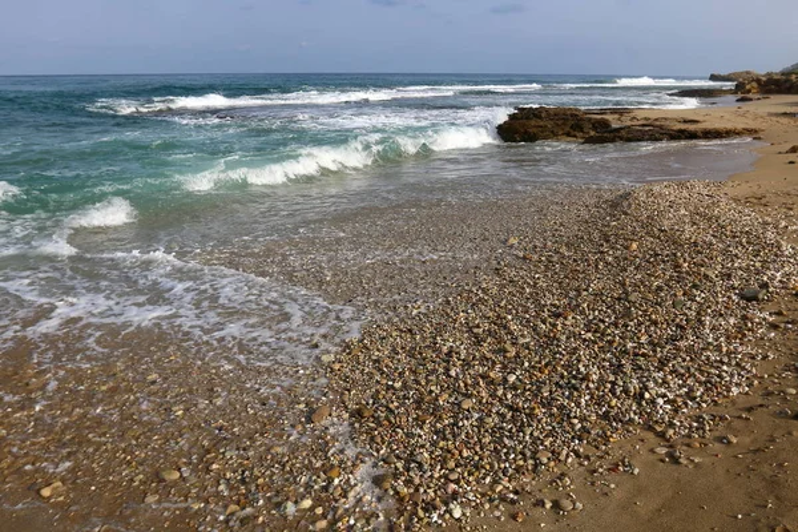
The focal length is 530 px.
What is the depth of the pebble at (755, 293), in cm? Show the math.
Edge pixels: (739, 294), (767, 294)
Real size ≈ 28.2 cm
Size in the image = 767 - 739 = 28 px
Depth = focal length · real size / size in the image = 530 · 28.2 / 28 = 533.8 cm
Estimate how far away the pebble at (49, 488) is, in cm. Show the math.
Edge pixels: (39, 495), (63, 484)
Real size ≈ 16.5 cm
Size in the image = √((63 - 39)² + (495 - 484)²) = 26 px
Depth = focal length · real size / size in the image = 530 · 16.5 / 26 = 336.3 cm
